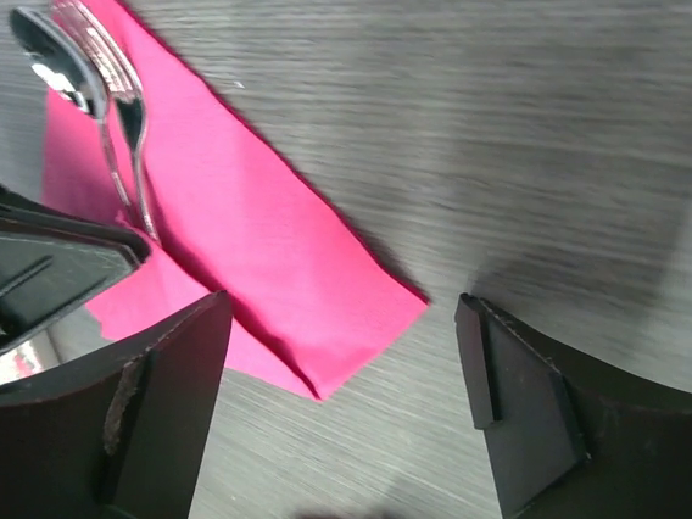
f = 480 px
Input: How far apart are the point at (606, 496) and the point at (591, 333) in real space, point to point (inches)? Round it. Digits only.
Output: 3
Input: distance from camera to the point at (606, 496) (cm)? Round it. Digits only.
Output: 7
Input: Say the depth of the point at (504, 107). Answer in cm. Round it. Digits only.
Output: 12
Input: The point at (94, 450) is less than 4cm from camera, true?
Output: No.
